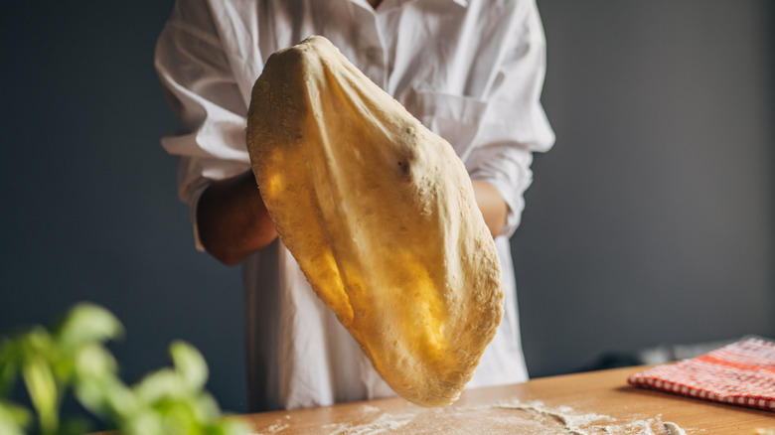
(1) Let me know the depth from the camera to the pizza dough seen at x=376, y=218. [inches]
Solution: 38.7 inches
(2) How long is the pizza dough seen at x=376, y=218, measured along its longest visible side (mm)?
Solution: 400 millimetres
